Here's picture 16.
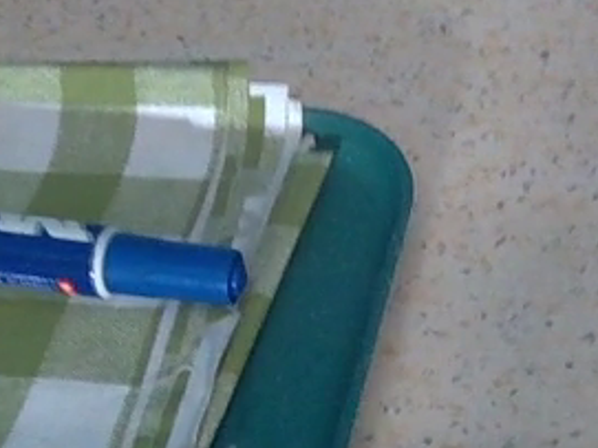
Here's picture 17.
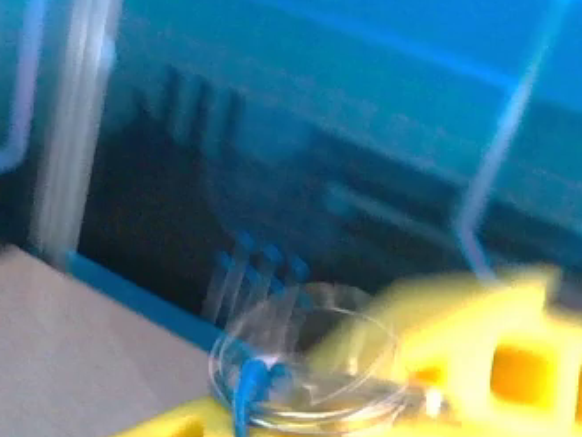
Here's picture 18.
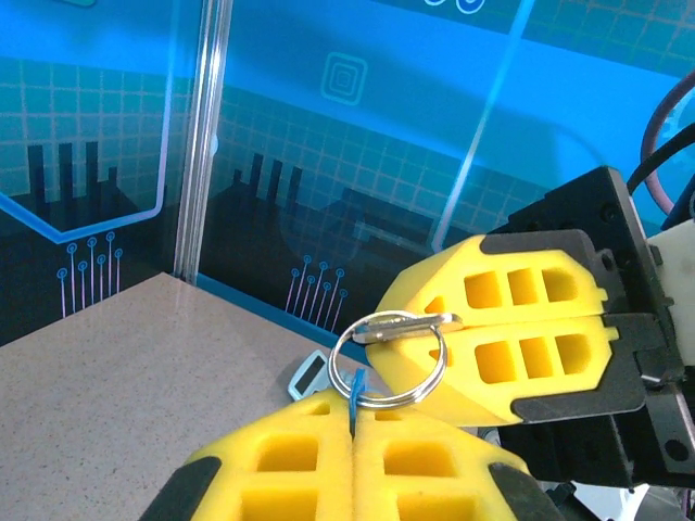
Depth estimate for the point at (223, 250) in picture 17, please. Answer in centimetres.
around 86.3 centimeters
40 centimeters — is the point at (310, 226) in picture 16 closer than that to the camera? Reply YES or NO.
YES
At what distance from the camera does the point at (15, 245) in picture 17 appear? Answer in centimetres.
around 90.2 centimeters
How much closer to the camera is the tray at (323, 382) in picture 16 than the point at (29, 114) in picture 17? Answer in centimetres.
61.7 centimeters
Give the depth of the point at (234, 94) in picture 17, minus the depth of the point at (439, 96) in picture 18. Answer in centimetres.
12.4 centimeters
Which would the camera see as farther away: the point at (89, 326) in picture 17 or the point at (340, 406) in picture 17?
the point at (89, 326) in picture 17
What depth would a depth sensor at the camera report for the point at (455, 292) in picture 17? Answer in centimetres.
around 11.4 centimeters
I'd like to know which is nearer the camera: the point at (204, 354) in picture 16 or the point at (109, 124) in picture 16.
the point at (204, 354) in picture 16
